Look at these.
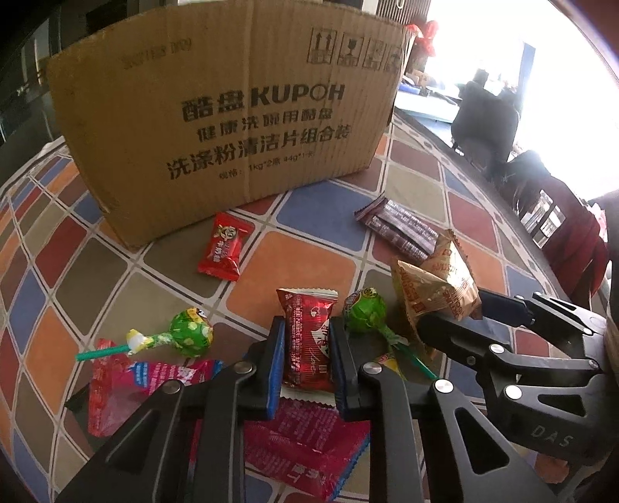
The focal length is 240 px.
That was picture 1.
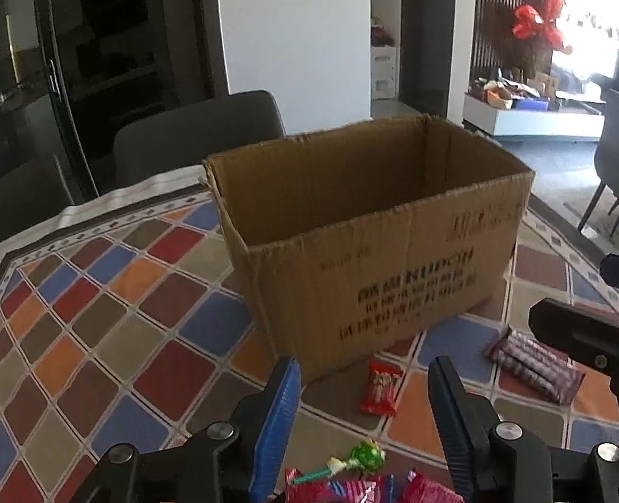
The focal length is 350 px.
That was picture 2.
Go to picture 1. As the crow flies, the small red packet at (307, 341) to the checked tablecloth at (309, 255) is 7 cm.
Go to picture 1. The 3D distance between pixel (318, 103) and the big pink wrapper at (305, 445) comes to 19 cm.
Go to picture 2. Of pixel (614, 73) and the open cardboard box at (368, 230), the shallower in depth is the open cardboard box at (368, 230).
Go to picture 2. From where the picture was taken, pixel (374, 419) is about 25 cm away.
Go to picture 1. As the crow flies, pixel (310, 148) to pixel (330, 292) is 11 cm.
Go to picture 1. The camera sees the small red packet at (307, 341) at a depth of 11 cm.
